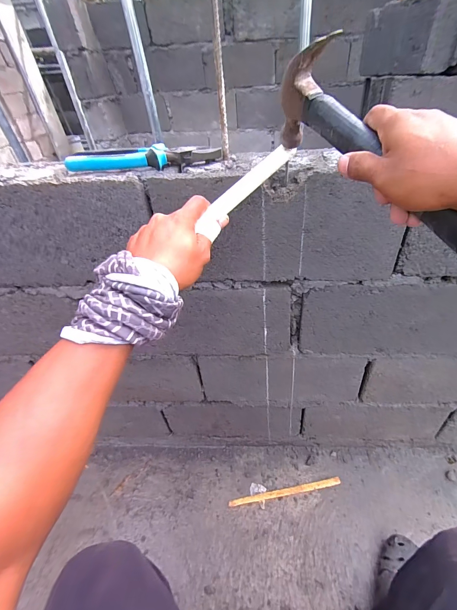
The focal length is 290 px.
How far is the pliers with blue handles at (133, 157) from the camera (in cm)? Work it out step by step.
Opposite edges: (65, 158), (221, 156)
Physical size ≈ 24.4 cm
Apparent size = √((221 - 65)² + (158 - 156)²) = 156 px
Distance from the camera = focal length · physical size / apparent size = 290 · 24.4 / 156 = 45.4 cm
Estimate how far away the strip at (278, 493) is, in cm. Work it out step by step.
Opposite edges: (228, 505), (340, 480)
Physical size ≈ 33.6 cm
Apparent size = √((340 - 228)² + (505 - 480)²) = 115 px
Distance from the camera = focal length · physical size / apparent size = 290 · 33.6 / 115 = 84.7 cm
